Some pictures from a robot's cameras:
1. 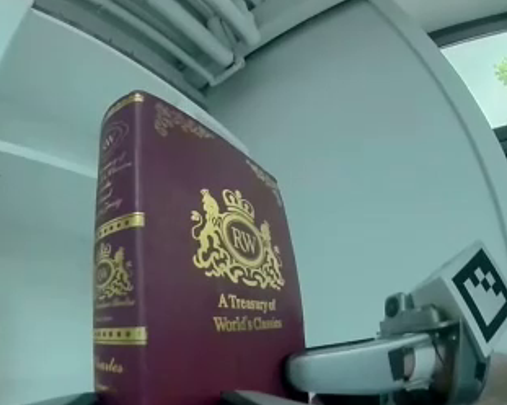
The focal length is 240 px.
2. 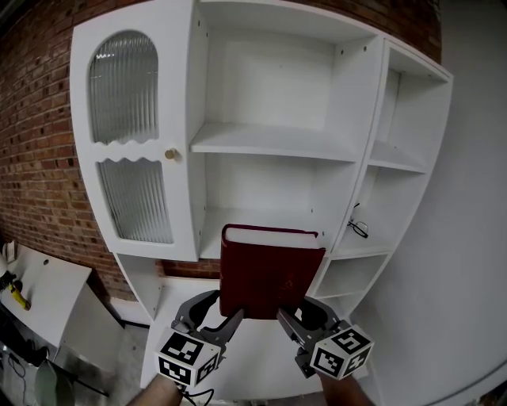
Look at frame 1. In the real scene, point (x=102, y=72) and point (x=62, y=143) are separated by 0.190 m, point to point.
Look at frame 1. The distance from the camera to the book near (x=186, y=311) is 0.102 m.
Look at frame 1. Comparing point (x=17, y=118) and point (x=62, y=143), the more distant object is point (x=62, y=143).
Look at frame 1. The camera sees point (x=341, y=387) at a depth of 0.132 m.
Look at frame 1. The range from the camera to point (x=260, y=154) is 1.214 m.
